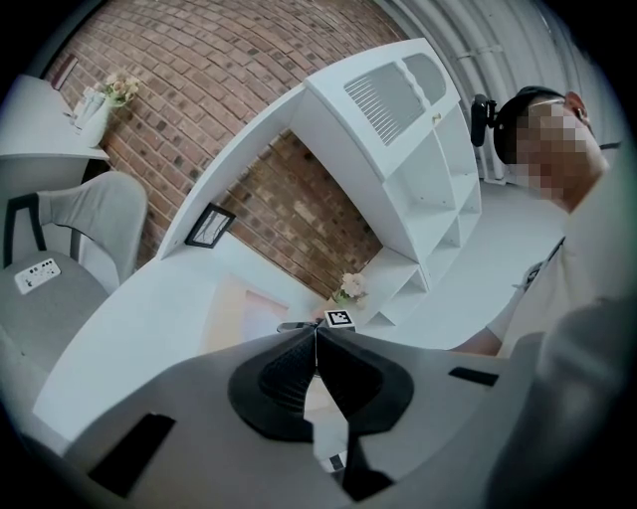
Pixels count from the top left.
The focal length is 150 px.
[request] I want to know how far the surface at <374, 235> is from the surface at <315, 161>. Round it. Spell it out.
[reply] Twenty inches
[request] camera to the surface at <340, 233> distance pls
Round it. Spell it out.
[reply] Twenty-nine inches
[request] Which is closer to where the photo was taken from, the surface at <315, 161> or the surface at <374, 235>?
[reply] The surface at <315, 161>
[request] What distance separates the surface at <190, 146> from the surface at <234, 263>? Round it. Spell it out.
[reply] Twenty inches
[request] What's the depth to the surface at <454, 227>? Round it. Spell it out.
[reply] Twenty-four inches
